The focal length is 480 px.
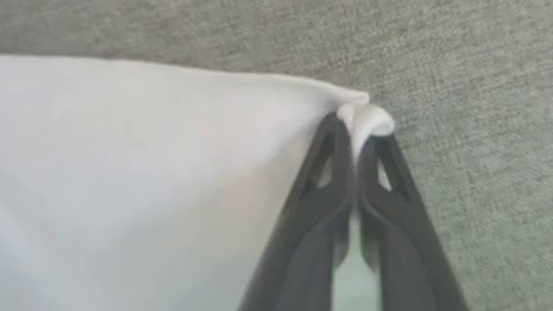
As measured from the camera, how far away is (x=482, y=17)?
0.105 meters

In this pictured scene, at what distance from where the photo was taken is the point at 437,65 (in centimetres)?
10.9

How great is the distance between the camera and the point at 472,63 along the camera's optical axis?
0.108m

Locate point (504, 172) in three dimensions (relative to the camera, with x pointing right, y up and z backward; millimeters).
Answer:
(55, -5, -112)

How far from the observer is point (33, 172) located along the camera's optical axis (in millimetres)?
127

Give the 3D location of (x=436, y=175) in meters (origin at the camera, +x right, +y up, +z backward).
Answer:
(0.038, -0.005, -0.114)

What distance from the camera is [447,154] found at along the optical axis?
0.113 m

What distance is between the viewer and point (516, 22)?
104 mm

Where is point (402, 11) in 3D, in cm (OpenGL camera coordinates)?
(2.9, 3.4, -10.7)

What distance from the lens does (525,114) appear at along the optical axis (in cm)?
10.9

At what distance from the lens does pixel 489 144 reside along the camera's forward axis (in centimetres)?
11.1

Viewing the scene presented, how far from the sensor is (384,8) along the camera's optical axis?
0.107 meters
